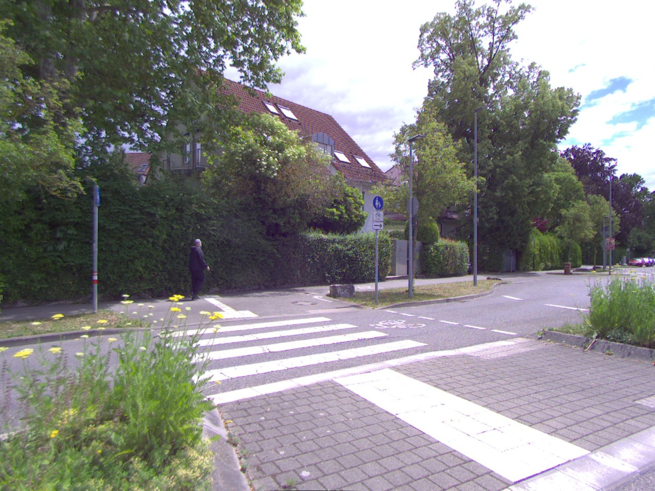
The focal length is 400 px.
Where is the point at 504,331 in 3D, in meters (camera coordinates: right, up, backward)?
(3.28, -1.53, -7.59)

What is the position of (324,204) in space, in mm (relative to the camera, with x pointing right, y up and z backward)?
(-157, 1810, -18685)

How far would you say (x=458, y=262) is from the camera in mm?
27176

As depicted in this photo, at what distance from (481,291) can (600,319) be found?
9015mm

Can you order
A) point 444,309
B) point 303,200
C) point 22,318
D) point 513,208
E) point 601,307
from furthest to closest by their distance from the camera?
point 513,208 > point 303,200 > point 444,309 > point 22,318 > point 601,307

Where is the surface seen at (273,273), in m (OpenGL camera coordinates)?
(-2.06, -1.01, -15.30)

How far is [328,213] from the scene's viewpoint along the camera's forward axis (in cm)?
1847

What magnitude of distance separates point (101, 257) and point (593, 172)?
86.1 meters

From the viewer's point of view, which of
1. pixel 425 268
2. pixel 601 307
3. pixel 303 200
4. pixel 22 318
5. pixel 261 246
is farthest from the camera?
pixel 425 268

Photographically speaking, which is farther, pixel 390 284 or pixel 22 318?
pixel 390 284

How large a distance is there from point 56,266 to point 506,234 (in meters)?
30.2

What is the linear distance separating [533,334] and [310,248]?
10.6 m

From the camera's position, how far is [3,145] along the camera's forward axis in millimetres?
6077

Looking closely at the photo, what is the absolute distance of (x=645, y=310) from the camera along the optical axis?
6557mm

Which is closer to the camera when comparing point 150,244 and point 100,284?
point 100,284

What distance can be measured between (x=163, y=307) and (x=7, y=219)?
408cm

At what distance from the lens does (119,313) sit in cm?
859

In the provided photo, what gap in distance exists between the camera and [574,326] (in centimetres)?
733

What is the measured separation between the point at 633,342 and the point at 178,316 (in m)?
8.03

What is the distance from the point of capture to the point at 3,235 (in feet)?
30.3

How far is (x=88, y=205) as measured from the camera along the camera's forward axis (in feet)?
33.8

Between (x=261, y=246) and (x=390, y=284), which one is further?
(x=390, y=284)

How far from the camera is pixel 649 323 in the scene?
248 inches
